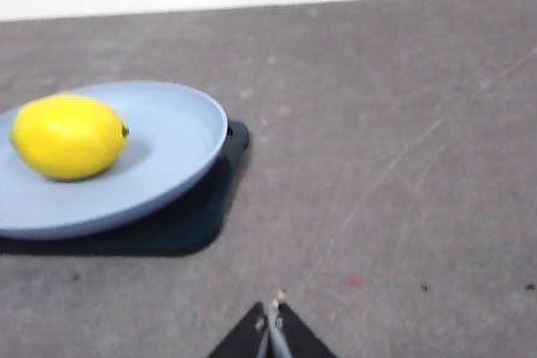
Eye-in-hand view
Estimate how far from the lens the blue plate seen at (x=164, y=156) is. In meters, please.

Somewhere near 0.406 meters.

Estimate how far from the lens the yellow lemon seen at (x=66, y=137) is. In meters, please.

Somewhere near 0.362 meters.

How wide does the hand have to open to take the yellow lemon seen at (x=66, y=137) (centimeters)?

Best guess: 7.4 centimeters.

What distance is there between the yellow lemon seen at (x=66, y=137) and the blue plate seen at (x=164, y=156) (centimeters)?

Around 7.1 centimeters, point to point.

